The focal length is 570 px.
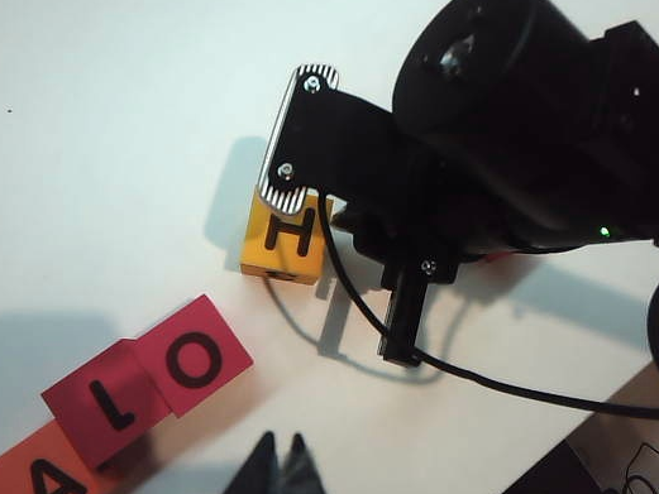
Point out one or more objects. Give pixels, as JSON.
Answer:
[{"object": "cable", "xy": [516, 389]}]

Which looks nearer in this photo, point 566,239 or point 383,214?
point 566,239

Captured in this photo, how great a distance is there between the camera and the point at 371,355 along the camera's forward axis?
39.5cm

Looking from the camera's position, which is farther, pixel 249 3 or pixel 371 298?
pixel 249 3

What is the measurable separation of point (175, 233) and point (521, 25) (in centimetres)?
28.6

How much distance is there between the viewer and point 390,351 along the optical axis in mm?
280

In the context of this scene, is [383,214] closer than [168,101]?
Yes

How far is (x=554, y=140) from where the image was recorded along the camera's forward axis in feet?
0.593

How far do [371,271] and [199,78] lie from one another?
187mm

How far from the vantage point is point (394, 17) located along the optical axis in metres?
0.442

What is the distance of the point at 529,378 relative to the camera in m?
0.404

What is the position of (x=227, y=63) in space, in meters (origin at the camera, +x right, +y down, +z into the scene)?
(-0.076, -0.135, 0.421)

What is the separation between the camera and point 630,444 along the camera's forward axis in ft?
3.485

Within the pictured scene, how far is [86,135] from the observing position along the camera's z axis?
40.0cm

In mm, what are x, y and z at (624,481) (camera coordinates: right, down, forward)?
(531, 424, 1048)

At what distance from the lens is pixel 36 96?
1.316 feet

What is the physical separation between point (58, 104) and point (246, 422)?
0.833ft

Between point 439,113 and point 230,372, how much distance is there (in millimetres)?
212
